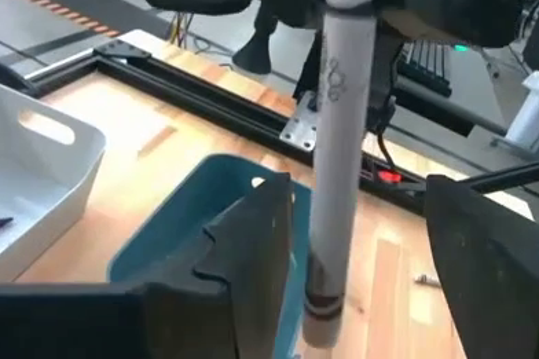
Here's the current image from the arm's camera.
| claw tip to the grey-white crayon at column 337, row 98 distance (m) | 0.038 |
